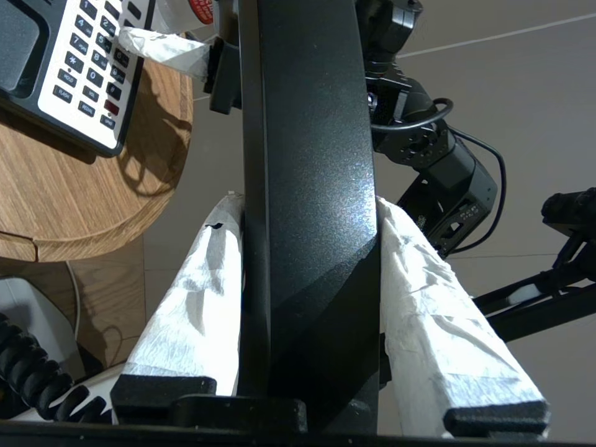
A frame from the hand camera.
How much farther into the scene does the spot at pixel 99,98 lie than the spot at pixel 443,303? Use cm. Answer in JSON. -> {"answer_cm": 23.3}
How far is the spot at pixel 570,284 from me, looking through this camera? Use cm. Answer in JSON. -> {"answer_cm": 29.3}
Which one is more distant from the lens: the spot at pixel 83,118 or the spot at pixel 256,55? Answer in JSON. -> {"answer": "spot at pixel 83,118"}
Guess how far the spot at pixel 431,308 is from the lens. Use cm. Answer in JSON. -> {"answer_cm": 7.6}
